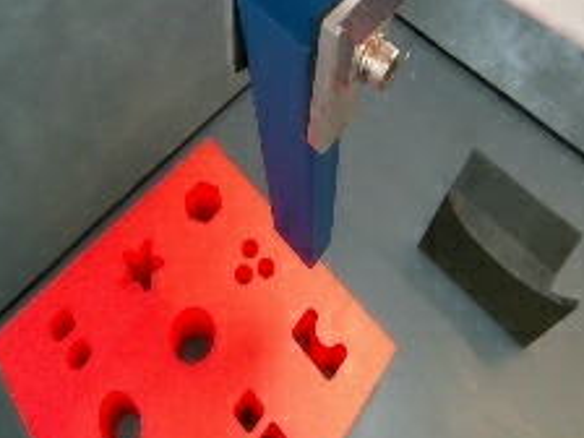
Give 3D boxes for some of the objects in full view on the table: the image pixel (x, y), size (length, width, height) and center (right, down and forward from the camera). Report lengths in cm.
- black curved block: [496, 241]; [11.7, 9.9, 6.2]; [20.8, 0.1, 42.4] cm

